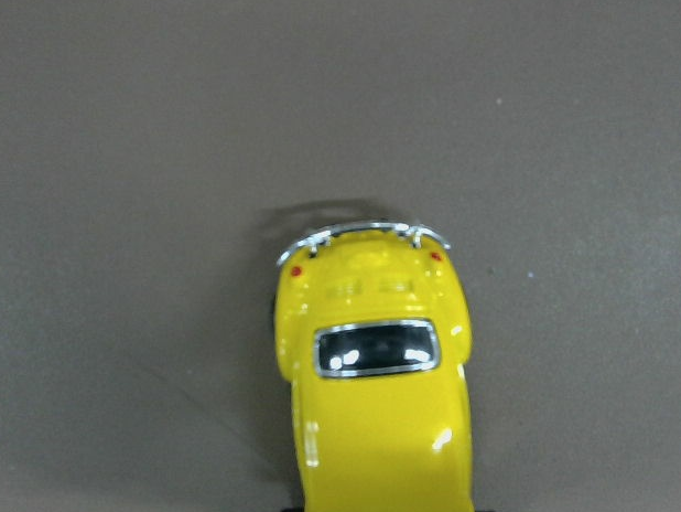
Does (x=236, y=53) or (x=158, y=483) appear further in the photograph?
(x=158, y=483)

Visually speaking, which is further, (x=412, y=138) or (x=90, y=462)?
(x=90, y=462)

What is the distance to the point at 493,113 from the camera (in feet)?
0.41

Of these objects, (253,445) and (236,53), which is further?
(253,445)

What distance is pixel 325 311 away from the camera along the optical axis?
110 mm

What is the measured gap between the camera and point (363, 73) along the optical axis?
123 mm

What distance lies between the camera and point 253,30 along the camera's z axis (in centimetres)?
12.0

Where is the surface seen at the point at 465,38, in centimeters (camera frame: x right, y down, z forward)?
(3.0, -5.2, 12.1)

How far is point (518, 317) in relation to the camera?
13.8 centimetres

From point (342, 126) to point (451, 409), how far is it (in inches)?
2.79

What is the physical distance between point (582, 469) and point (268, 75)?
5.59 inches

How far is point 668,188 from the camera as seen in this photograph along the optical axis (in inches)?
5.11

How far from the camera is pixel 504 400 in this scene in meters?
0.14

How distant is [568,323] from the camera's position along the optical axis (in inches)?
5.47

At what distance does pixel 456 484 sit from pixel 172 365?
0.08m

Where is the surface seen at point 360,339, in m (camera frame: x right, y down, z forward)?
(0.004, 0.017, 0.107)

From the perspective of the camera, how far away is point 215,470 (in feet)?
0.49

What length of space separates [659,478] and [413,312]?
106mm

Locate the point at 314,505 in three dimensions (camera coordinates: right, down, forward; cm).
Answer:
(-0.5, 5.1, 10.3)

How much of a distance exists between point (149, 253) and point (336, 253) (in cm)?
5.2

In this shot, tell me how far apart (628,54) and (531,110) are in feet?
0.09
